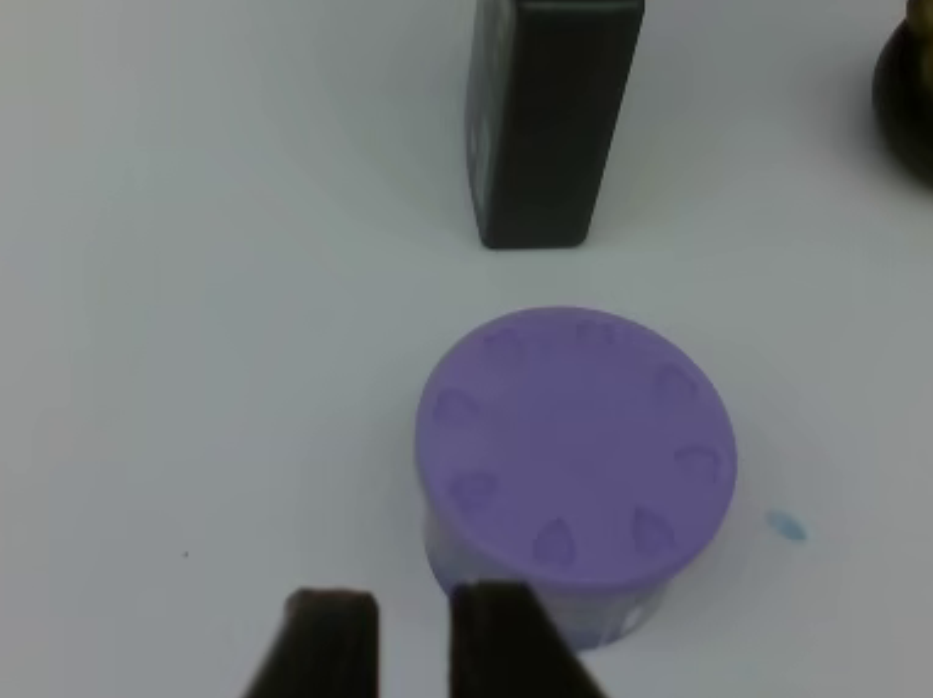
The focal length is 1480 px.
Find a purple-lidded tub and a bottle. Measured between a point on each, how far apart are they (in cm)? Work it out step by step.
Purple-lidded tub: pixel (575, 447), depth ~ 35.0 cm
Bottle: pixel (560, 15), depth ~ 36.9 cm
Offset in the image plane ~ 10.5 cm
Depth offset = 36.9 - 35.0 = 1.9 cm
Distance = sqrt(offset in the image plane**2 + depth offset**2) = sqrt(10.5**2 + 1.9**2) = 10.7 cm
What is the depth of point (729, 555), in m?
0.393
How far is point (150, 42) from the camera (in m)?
0.497
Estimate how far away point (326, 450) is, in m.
0.408
